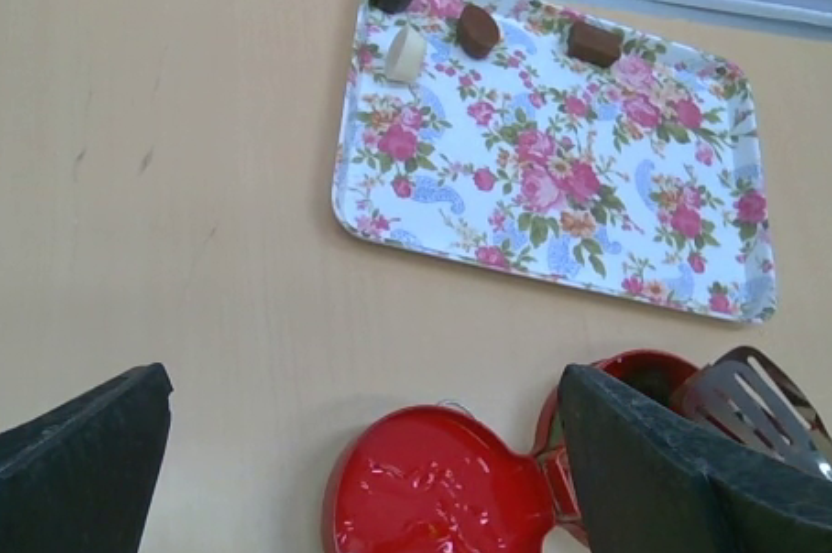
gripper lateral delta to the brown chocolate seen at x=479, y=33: 6.4 cm to the right
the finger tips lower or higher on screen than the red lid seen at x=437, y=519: higher
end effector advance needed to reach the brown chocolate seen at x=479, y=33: 34.4 cm
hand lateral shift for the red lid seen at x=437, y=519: 2.7 cm to the right
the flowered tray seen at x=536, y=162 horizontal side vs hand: right
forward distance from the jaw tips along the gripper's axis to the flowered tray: 27.3 cm
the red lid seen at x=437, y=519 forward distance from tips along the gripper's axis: 4.9 cm
